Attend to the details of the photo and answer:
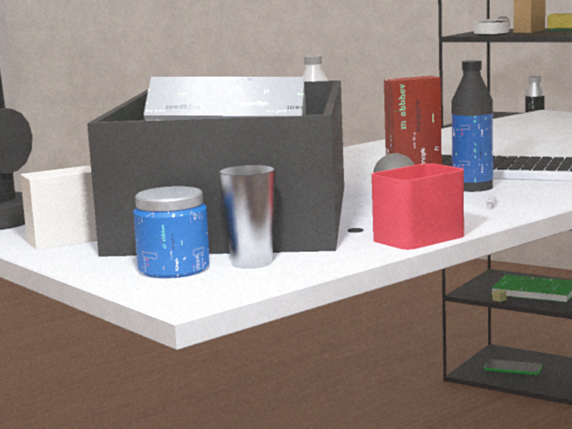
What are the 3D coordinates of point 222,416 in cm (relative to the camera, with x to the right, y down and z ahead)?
(-16.0, 50.5, 274.3)

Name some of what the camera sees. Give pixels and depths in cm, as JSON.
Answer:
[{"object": "bottle", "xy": [473, 129], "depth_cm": 164.3}, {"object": "bin", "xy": [417, 206], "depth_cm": 134.1}]

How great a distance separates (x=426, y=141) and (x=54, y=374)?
172.7 cm

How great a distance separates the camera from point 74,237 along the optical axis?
1451mm

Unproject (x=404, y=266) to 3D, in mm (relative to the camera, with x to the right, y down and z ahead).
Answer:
(143, 63, 1318)

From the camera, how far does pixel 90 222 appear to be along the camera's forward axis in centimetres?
145.7

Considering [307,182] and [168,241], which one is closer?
[168,241]

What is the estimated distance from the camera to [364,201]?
1633 mm

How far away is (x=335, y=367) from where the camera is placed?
3.035 metres

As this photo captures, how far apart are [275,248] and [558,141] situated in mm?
906

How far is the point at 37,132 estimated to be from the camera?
5258 mm

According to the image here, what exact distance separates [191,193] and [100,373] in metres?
1.905

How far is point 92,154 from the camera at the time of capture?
1354mm

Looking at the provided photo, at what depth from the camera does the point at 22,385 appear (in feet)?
9.872

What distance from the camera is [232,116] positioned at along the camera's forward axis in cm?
133.0

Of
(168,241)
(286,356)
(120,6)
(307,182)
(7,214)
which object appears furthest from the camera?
(120,6)

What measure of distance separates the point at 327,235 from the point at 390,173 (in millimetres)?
122

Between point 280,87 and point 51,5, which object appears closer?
point 280,87
